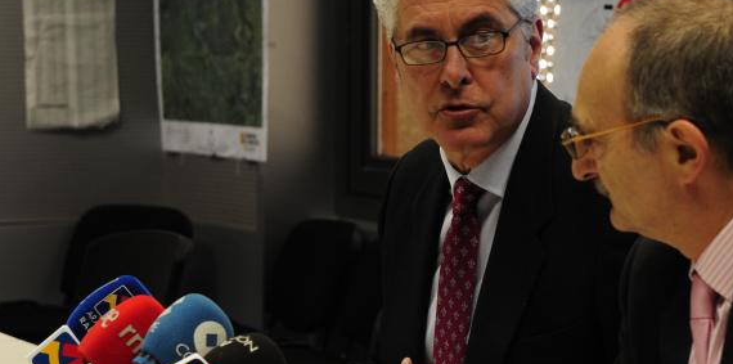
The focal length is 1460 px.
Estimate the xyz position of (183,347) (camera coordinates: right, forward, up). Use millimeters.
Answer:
(-248, 1995, -225)

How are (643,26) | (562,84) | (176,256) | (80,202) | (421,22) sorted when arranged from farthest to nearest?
(80,202) → (176,256) → (562,84) → (421,22) → (643,26)

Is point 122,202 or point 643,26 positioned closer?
point 643,26

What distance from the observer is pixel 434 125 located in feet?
8.40

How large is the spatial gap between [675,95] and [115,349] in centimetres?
87

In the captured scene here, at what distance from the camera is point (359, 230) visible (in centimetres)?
575

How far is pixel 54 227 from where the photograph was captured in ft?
22.5

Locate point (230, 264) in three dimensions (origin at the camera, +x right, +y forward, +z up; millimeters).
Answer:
(-600, 6500, -365)

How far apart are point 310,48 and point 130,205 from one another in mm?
1126

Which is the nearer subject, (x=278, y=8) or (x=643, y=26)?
(x=643, y=26)

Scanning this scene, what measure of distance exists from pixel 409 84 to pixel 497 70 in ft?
0.56

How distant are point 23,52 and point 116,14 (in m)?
0.48

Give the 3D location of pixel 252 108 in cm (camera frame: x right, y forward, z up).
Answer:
(-49, 629, 31)

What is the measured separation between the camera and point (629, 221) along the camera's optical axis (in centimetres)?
194

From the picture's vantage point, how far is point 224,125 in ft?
21.3

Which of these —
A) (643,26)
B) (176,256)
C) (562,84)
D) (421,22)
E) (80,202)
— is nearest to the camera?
(643,26)

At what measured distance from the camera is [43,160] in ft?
22.5

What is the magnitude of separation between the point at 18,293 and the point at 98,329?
485cm

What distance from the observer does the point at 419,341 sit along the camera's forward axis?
2.66 m

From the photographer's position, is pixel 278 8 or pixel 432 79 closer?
pixel 432 79

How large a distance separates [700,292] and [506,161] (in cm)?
66

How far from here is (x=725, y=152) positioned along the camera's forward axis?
5.95 feet

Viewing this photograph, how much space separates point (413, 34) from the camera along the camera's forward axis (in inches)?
101
